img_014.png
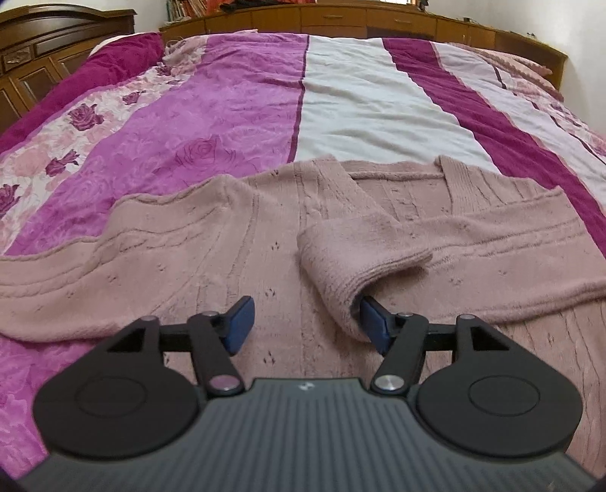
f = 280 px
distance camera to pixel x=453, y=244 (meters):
0.22
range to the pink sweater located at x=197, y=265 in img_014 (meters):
0.22
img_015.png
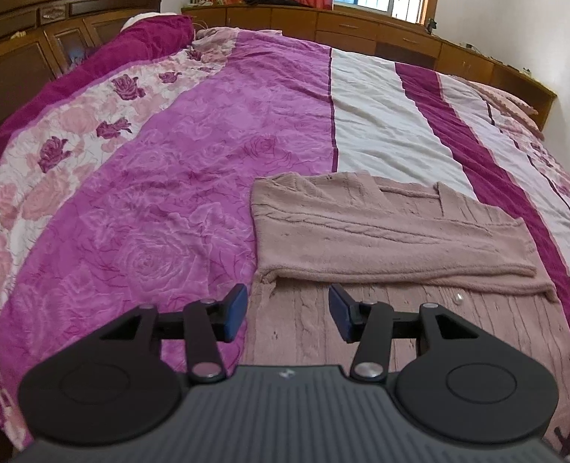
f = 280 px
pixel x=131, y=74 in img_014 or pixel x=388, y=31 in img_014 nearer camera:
pixel x=131, y=74 in img_014
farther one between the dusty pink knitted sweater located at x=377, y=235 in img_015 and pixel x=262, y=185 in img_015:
pixel x=262, y=185 in img_015
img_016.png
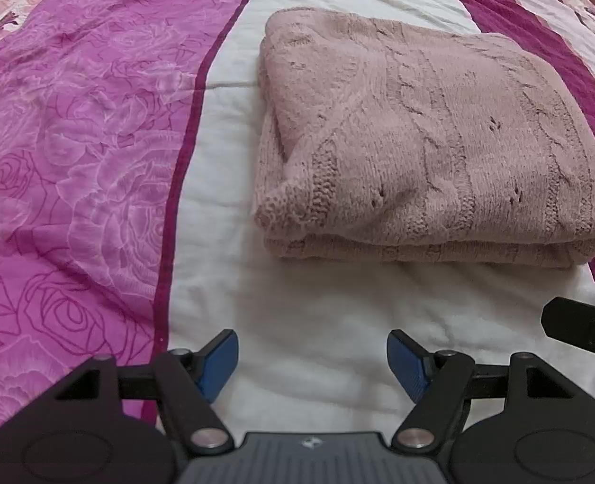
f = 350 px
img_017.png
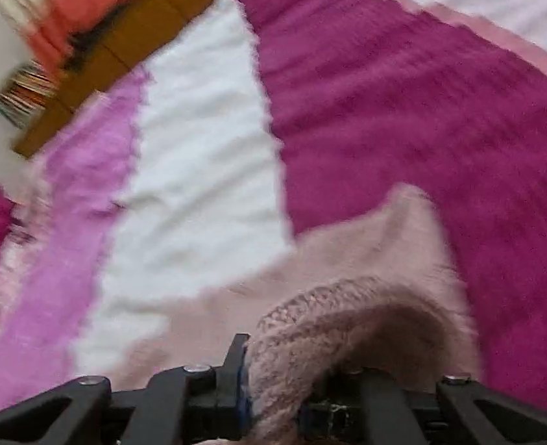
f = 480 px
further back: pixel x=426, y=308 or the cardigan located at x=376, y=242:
cardigan located at x=376, y=242
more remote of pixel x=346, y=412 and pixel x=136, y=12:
pixel x=136, y=12
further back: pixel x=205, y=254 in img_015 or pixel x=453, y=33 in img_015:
pixel x=453, y=33 in img_015
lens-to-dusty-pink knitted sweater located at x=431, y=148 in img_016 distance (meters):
0.14
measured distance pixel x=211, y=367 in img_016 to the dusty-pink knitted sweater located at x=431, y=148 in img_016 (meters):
0.12
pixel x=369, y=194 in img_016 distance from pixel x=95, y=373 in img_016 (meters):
0.11
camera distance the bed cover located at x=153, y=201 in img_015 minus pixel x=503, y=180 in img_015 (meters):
-0.12
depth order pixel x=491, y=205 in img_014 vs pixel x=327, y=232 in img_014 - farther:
pixel x=491, y=205 in img_014
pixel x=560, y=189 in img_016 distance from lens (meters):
0.13
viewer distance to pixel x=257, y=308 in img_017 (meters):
0.28
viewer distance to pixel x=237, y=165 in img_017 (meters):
0.46
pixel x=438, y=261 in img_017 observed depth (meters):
0.19
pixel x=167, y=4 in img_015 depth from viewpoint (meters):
1.52
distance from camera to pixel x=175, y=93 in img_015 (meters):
0.69
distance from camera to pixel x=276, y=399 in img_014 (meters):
0.05
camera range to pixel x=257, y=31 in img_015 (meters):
1.07
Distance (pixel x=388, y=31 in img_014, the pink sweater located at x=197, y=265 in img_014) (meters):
2.47
